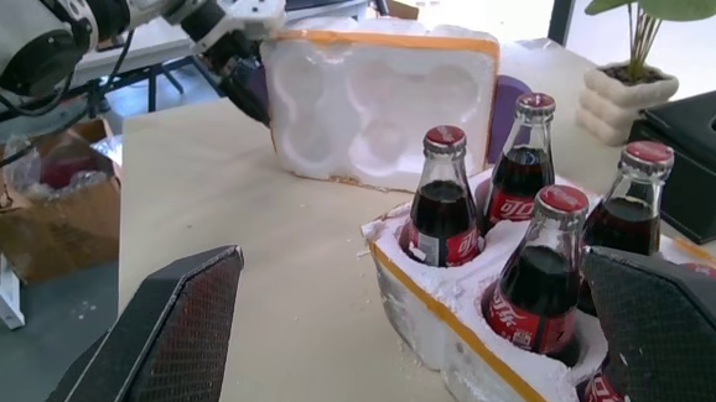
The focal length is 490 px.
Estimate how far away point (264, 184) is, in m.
0.637
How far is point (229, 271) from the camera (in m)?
0.094
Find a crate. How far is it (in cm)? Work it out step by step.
Pixel: (373, 109)
Edges: (268, 86), (489, 117)
Apparent span = sqrt((489 - 268)^2 + (117 - 86)^2) = 223 px
Physical span ≈ 24.1 cm
Distance = focal length * physical span / apparent span = 490 * 24.1 / 223 = 53.0 cm
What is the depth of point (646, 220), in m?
0.295
